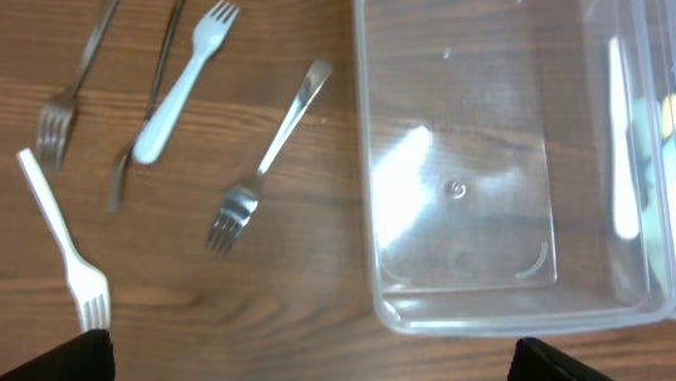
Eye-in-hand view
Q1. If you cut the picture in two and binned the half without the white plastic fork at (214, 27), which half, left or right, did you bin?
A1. Right

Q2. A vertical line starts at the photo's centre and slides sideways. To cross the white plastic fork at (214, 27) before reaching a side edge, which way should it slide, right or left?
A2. Left

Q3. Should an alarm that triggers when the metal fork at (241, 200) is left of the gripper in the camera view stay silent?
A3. No

